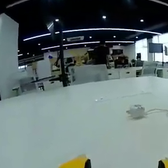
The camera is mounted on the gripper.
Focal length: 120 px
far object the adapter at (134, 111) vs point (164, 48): point (164, 48)
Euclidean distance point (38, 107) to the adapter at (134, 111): 1.6 feet
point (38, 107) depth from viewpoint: 2.0 feet
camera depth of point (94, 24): 15.2 feet
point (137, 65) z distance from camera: 15.2 feet
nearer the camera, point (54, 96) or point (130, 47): point (54, 96)
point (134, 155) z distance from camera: 0.6 feet
